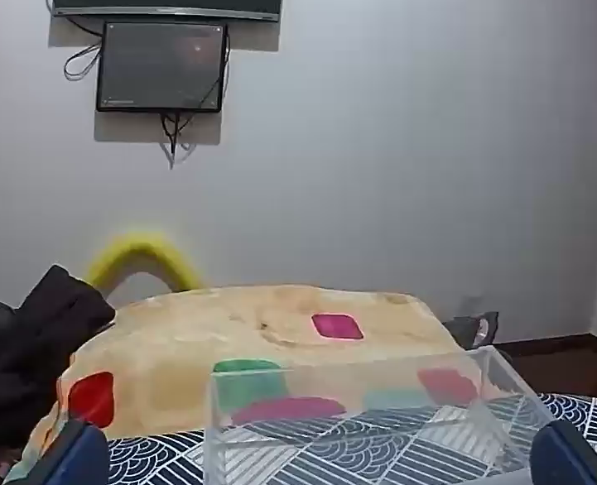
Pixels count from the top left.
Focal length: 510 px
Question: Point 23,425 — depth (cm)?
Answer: 68.5

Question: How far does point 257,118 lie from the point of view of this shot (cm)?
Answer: 165.8

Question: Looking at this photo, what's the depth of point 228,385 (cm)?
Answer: 40.5

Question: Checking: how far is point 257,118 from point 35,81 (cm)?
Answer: 75.7

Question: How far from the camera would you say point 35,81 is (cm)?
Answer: 143.7

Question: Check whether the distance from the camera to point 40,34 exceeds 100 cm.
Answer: yes

